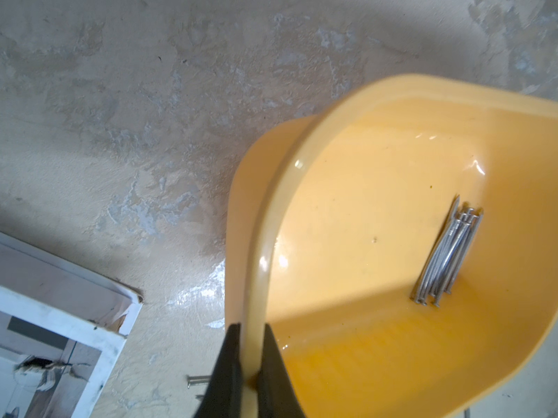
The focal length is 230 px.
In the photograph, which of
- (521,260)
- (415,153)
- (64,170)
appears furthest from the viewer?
(521,260)

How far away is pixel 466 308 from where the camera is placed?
226 mm

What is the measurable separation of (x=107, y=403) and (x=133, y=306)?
9.2 cm

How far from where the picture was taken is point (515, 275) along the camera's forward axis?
0.694 feet

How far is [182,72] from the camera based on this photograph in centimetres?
15.4

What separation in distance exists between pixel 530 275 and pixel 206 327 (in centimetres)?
25.8

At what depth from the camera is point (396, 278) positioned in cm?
21.9

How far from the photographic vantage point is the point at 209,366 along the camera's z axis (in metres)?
0.205

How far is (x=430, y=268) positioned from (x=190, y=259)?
0.211 m

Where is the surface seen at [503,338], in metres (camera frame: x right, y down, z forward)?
(0.170, 0.092, 0.202)

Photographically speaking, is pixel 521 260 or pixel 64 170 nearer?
pixel 64 170

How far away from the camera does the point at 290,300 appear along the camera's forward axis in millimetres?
176

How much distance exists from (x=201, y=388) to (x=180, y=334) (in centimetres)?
5.7

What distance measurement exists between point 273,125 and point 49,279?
18.5 cm

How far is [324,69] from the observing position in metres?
0.177

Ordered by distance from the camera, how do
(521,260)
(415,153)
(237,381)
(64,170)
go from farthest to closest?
(521,260)
(415,153)
(64,170)
(237,381)

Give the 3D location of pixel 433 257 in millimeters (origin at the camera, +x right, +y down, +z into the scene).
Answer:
(136, 40, 227)

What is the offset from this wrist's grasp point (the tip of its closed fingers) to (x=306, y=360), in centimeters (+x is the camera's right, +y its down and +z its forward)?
(2.9, 5.2, 7.6)

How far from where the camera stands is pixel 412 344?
19.6 cm

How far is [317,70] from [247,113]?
6.0 centimetres

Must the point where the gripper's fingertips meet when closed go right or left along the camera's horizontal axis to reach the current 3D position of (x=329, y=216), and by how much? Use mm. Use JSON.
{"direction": "right", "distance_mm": 45}

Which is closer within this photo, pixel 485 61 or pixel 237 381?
pixel 237 381

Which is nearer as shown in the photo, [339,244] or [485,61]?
[339,244]

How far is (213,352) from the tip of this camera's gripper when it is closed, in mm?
136

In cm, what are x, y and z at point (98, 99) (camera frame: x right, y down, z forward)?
(-12.3, -7.0, 14.5)

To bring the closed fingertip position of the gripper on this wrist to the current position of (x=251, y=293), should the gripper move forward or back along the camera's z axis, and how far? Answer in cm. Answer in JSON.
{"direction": "back", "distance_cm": 2.8}

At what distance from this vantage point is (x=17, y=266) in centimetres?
13.6
